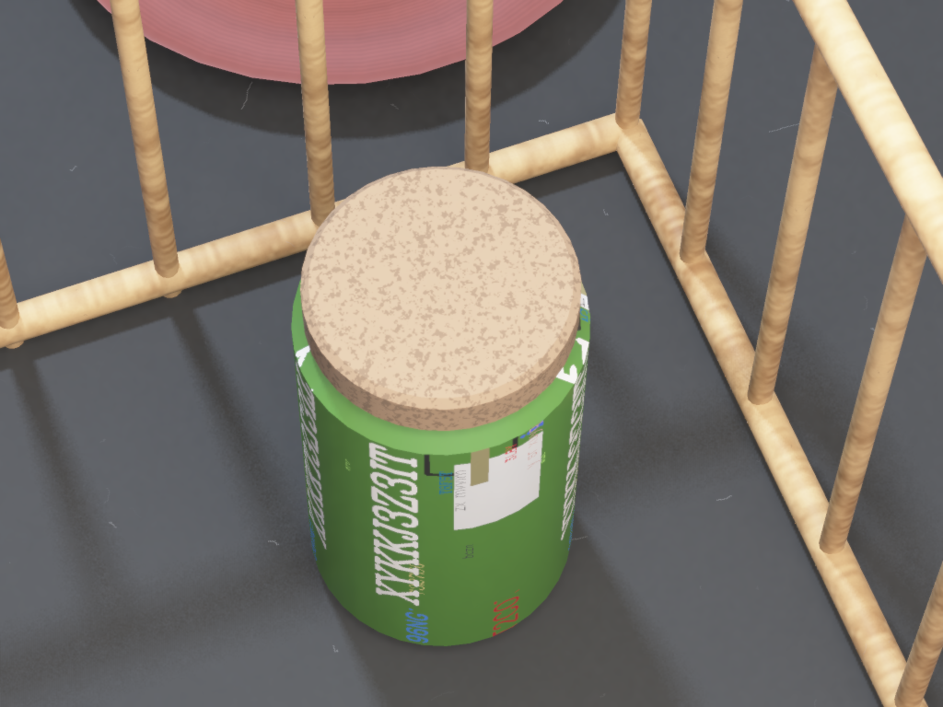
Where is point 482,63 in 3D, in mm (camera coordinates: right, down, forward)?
(3, -82, 830)

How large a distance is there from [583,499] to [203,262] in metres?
0.132

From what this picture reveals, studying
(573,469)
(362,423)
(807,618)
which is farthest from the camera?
(807,618)

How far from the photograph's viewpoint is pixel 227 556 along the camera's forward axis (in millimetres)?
836

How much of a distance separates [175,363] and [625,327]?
0.437 feet

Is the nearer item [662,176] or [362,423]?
[362,423]

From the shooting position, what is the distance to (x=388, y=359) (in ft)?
2.308

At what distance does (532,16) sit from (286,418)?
0.491ft

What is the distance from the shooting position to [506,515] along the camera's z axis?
0.753 m

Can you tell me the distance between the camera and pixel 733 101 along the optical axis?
2.991 feet

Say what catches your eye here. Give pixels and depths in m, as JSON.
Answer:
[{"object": "jar", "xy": [440, 402], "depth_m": 0.699}]

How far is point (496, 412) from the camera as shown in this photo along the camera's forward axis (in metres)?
0.707

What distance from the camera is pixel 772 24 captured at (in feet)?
3.037

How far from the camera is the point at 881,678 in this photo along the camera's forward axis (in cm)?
80.7

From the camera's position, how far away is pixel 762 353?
82.1cm

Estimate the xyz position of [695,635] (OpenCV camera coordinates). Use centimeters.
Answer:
(6.3, 7.9, 82.5)

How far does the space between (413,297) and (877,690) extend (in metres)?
0.191

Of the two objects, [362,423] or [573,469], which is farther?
[573,469]
